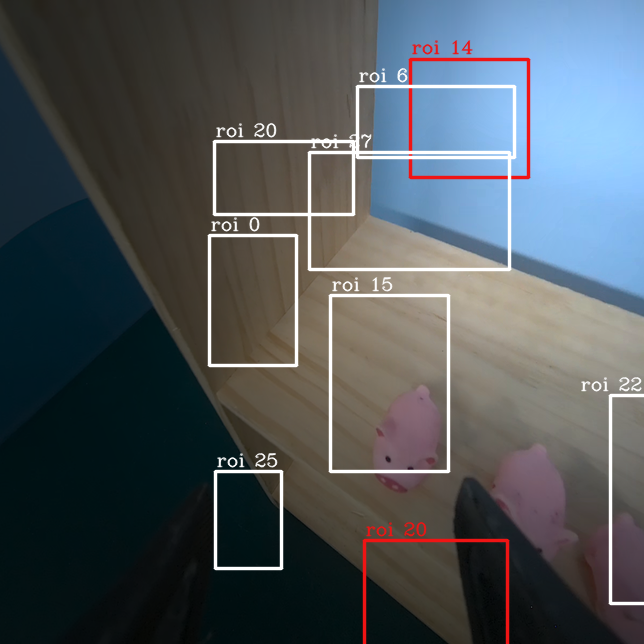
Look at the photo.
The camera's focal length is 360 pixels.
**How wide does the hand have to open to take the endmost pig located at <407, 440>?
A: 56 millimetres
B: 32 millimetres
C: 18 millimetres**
B: 32 millimetres

